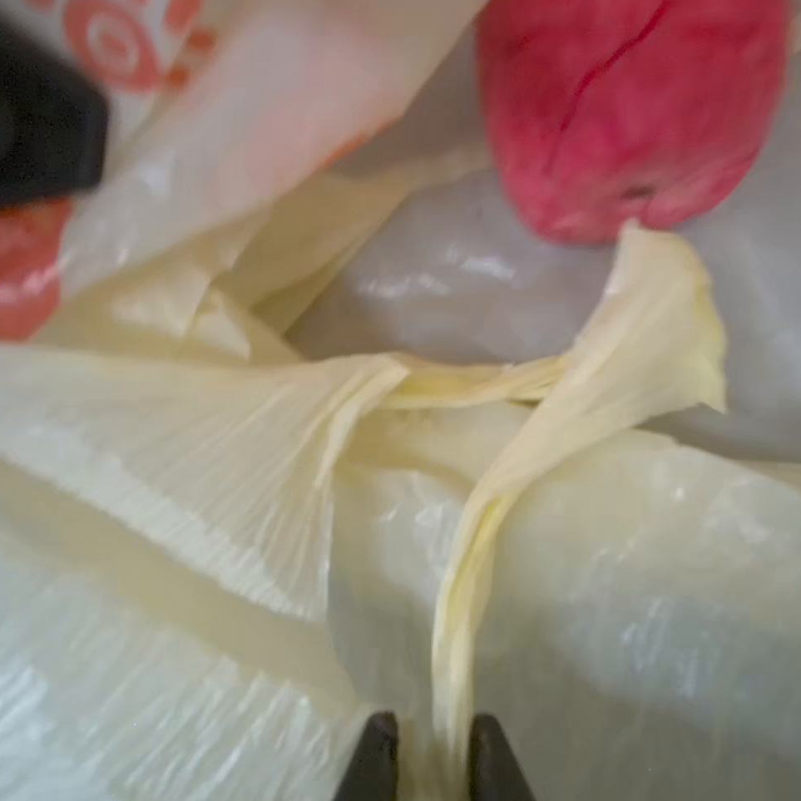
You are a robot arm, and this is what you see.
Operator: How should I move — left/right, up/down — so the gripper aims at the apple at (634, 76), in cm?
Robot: 4.0 centimetres right, 9.6 centimetres up
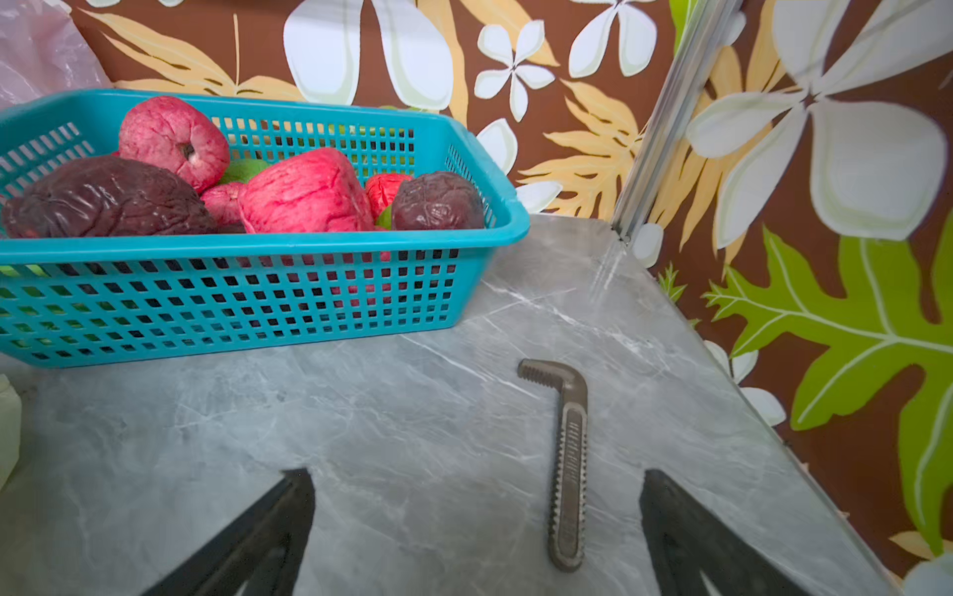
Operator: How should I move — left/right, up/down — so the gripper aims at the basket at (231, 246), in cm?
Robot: 11.8 centimetres left, 3.6 centimetres up
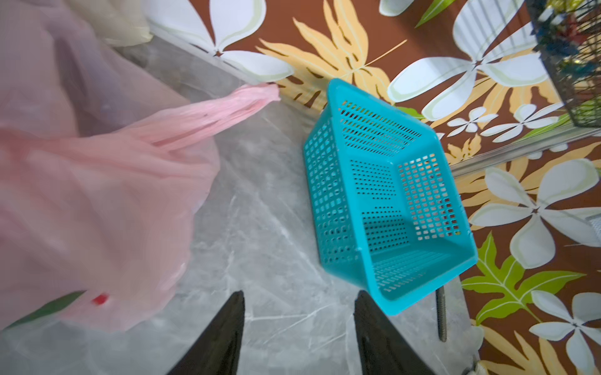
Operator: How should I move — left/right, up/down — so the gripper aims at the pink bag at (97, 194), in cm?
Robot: 9.8 centimetres left, 3.8 centimetres up
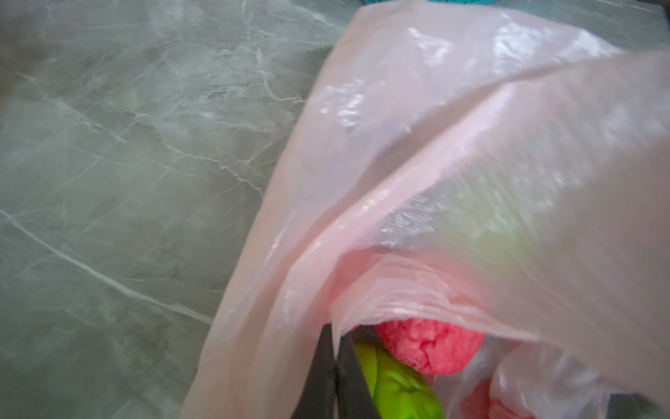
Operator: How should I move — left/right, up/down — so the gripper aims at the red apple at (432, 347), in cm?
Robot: 5.9 centimetres right, 4.6 centimetres down
